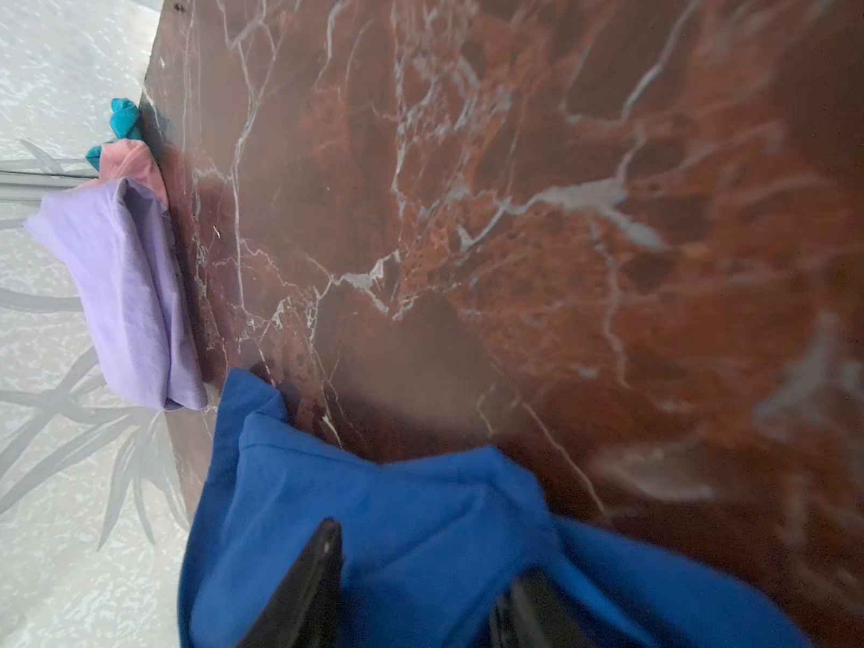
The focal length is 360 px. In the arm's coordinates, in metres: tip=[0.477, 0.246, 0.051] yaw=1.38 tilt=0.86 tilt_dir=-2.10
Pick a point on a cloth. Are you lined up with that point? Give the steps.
Cloth: pixel (103, 225)
Where the gripper would land, going straight down: (448, 502)
Error right in the image ≈ -0.333 m
Error up in the image ≈ 0.082 m
Image right, in the arm's axes = (cos(yaw), sin(yaw)) = (cos(1.38), sin(1.38)) = (0.190, 0.982)
Image up, in the arm's axes = (-sin(yaw), cos(yaw)) = (-0.982, 0.190)
Move = error right × image right + error up × image up = -0.333 × (0.190, 0.982) + 0.082 × (-0.982, 0.190) = (-0.144, -0.311) m
Target = tip + move = (0.477, 0.246) + (-0.144, -0.311) = (0.333, -0.065) m
Length of the move = √((-0.144)² + (-0.311)²) = 0.343 m
Lined up (within 0.02 m)? 0.343 ≥ 0.02, so no
